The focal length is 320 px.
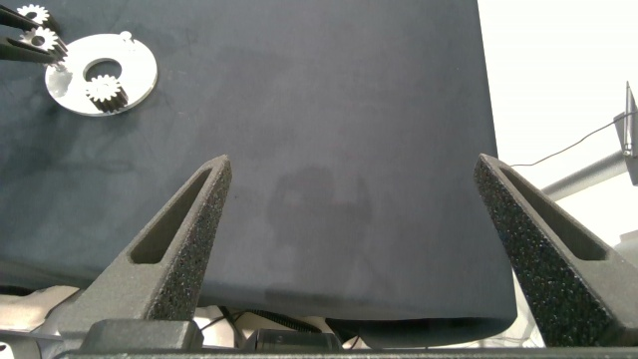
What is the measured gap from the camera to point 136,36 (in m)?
0.480

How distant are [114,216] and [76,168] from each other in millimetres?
83

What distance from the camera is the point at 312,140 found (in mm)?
451

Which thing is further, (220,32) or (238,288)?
(220,32)

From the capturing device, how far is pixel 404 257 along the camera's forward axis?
40.5 cm

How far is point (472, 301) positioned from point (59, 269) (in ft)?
1.571

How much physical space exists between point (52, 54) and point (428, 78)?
1.684 ft

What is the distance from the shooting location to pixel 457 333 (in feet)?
1.501

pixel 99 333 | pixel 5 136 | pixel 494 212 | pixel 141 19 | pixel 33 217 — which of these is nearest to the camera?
pixel 99 333

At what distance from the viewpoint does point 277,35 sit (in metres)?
0.515

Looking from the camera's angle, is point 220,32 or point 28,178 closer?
point 28,178

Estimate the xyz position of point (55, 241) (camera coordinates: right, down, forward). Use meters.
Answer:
(-0.301, 0.069, 0.360)

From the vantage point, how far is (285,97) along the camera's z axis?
472 millimetres

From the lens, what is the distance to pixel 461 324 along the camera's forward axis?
0.444m

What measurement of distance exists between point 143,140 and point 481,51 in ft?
1.832

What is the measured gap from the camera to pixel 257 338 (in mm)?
239

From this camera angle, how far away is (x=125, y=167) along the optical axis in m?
0.403

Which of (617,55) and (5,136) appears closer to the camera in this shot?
(5,136)

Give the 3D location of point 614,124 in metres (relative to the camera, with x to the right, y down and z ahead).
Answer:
(0.648, -0.125, 0.716)

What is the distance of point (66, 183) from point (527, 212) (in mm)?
471

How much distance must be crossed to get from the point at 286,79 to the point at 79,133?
0.929 ft

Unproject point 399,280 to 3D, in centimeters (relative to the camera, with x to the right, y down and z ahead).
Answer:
(9.2, 12.2, 39.4)

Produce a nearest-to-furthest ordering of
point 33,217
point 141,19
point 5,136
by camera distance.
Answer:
point 33,217 < point 5,136 < point 141,19
